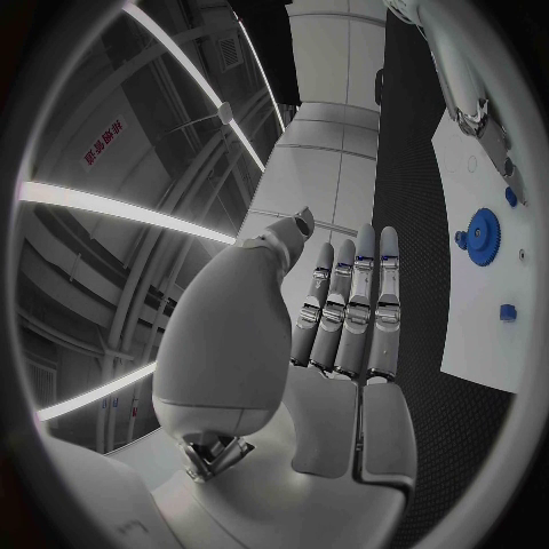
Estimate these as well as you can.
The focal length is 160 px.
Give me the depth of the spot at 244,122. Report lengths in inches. 83.1 in.
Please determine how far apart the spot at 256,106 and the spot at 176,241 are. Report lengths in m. 2.401 m.
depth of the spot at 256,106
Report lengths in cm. 225.2 cm.
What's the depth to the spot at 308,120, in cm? 181.4 cm.
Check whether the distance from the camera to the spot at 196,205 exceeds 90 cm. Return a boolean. True
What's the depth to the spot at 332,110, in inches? 71.8 in.
